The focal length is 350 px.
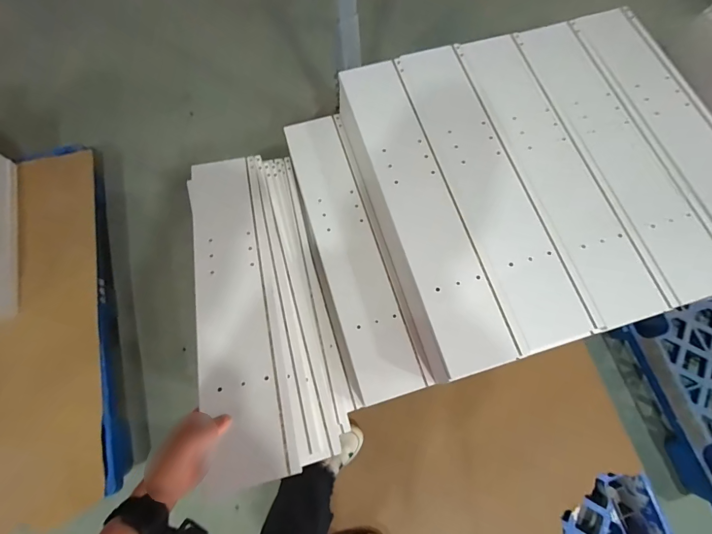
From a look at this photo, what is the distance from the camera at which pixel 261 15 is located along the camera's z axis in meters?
1.658

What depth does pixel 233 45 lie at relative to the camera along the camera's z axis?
5.461 ft

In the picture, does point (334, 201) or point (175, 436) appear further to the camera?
point (334, 201)

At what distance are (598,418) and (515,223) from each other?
806 millimetres

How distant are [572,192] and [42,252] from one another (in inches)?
54.53

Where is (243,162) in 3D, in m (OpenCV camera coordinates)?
(-0.214, -0.198, 0.673)

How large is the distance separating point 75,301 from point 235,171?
0.849 m

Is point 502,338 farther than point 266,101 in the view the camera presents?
No

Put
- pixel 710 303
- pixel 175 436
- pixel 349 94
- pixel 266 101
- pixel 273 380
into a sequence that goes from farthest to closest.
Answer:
pixel 266 101, pixel 710 303, pixel 349 94, pixel 273 380, pixel 175 436

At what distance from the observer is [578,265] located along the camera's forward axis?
1.752ft

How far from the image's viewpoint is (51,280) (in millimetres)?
1069

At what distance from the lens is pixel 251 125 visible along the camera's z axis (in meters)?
1.511

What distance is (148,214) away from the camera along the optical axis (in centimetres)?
129.2

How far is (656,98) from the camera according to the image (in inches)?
24.57

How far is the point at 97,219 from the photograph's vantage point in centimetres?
116.6

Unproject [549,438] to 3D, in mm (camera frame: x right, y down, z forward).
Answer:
(550, 488, 1004)

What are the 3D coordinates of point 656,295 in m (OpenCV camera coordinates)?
(0.443, 0.042, 0.520)

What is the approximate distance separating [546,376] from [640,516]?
46.9cm

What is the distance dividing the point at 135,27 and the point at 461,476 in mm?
2221

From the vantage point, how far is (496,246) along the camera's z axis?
0.542 metres

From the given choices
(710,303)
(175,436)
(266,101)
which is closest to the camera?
(175,436)

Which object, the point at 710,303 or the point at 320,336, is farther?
the point at 710,303

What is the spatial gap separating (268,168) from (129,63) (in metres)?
1.352
